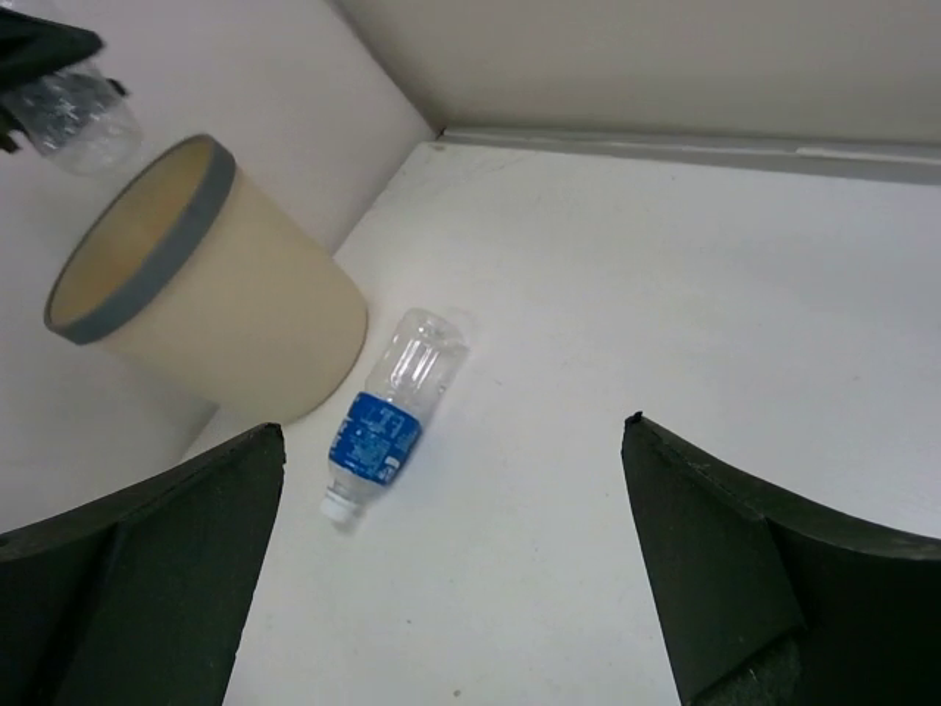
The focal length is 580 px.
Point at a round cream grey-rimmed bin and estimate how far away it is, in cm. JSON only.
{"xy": [194, 280], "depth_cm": 50.8}
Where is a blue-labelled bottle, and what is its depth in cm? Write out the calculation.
Position in the image: (384, 425)
Endpoints: (329, 518), (444, 320)
Span in the image = √((444 - 329)² + (518 - 320)²) = 229 px
Real span ≈ 21.0 cm
Depth = focal length · real span / span in the image = 580 · 21.0 / 229 = 53.2 cm
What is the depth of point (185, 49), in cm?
66.7
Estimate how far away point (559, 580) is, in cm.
41.1
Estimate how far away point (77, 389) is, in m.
0.70
